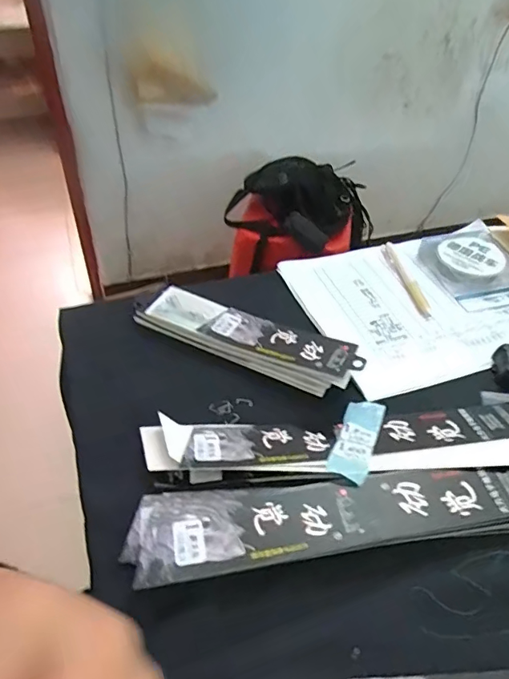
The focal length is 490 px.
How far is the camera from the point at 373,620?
0.309 meters

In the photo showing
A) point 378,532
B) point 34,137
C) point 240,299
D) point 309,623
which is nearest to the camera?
point 309,623

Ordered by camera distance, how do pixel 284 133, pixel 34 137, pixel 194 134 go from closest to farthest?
pixel 194 134 < pixel 284 133 < pixel 34 137

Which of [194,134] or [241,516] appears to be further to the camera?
[194,134]

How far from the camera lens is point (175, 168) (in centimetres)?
122.0

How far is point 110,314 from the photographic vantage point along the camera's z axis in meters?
0.505

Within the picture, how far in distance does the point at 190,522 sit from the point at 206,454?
0.183ft

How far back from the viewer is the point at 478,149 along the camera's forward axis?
1480mm

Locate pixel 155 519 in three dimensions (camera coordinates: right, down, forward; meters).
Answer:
(-0.068, 0.124, 0.338)

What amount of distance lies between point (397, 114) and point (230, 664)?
1368mm

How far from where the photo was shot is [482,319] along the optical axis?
1.740 feet

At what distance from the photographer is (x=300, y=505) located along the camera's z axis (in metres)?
0.350

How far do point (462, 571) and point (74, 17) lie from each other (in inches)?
21.87

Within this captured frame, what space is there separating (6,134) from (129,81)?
1.296 metres

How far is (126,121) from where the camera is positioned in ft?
3.157

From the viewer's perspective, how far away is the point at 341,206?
110.0 centimetres

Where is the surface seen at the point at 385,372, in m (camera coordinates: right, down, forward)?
(0.124, 0.032, 0.466)

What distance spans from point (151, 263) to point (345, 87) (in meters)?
0.704

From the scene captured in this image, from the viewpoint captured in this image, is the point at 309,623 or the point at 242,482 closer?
the point at 309,623

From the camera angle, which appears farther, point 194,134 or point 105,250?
point 105,250

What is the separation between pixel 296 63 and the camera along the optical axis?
3.437 feet

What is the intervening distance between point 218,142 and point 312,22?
0.335 meters

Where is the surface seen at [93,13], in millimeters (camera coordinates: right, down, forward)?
(-148, -299, 453)
